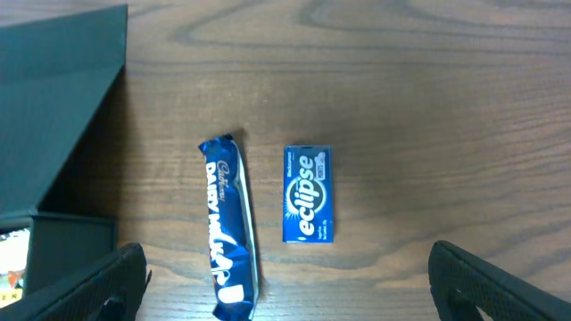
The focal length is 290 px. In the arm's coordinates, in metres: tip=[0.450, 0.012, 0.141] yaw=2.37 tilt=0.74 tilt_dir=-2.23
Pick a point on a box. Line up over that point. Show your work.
Box: at (308, 177)
Spot straight below the gripper: (301, 255)
Error right in the image: about 0.006 m
Error up in the image: about 0.059 m
Image right, in the arm's axes = (cos(yaw), sin(yaw)) = (cos(2.37), sin(2.37)) = (-0.717, 0.697)
Image up, in the arm's axes = (-sin(yaw), cos(yaw)) = (-0.697, -0.717)
Move = error right * image right + error up * image up = 0.006 * (-0.717, 0.697) + 0.059 * (-0.697, -0.717) = (-0.045, -0.038) m
Goal = tip + move = (0.450, 0.012) + (-0.045, -0.038) = (0.405, -0.026) m
Distance to move = sqrt((-0.045)^2 + (-0.038)^2) = 0.059 m
Lined up before the move (within 0.02 m)? 0.059 >= 0.02, so no
